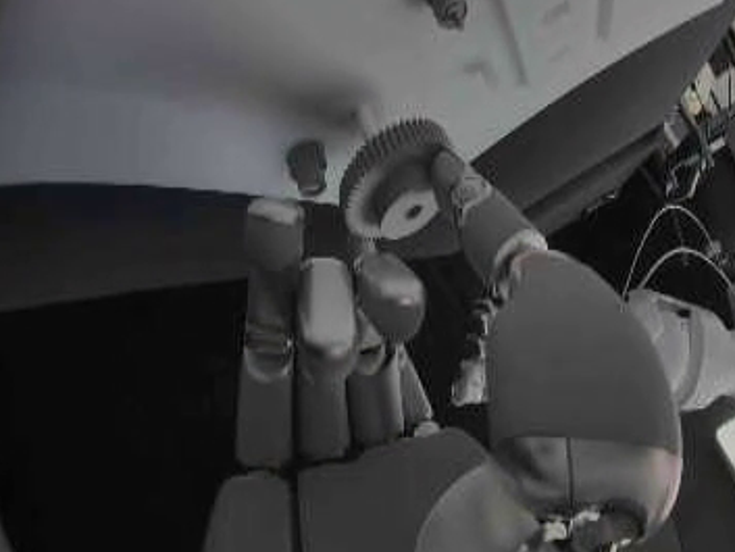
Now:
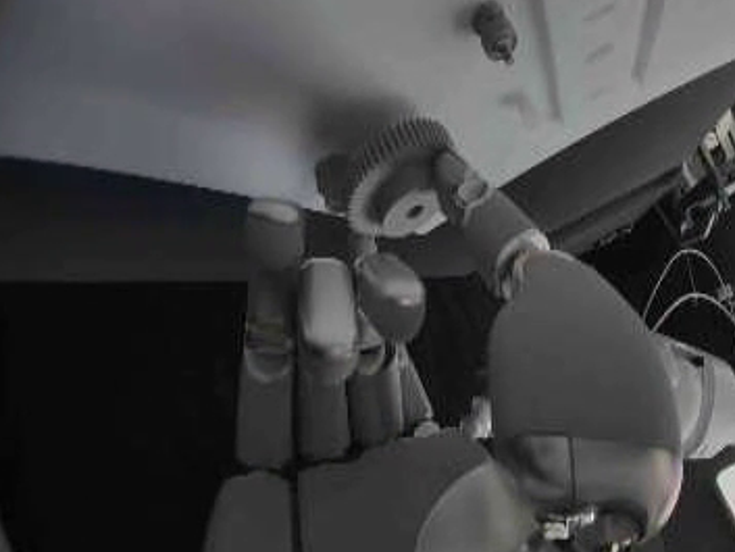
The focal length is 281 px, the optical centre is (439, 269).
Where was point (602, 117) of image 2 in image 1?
[571, 78]
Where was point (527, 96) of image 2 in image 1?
[489, 63]
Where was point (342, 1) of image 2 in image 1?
out of view
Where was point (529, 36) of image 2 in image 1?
[482, 1]
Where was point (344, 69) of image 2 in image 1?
[304, 54]
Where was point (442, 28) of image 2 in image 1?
[394, 3]
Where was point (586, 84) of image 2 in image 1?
[548, 45]
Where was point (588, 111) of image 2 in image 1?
[554, 73]
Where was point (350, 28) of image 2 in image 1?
[305, 14]
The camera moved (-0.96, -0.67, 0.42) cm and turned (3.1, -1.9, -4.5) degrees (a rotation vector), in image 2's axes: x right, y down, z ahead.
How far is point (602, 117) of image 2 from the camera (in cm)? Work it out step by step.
Match in image 1: (571, 78)
Lens distortion: too large to triangulate
Estimated depth: about 19.6 cm
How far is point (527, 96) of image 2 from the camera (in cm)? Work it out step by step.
Match in image 1: (489, 63)
Lens distortion: too large to triangulate
Estimated depth: about 15.1 cm
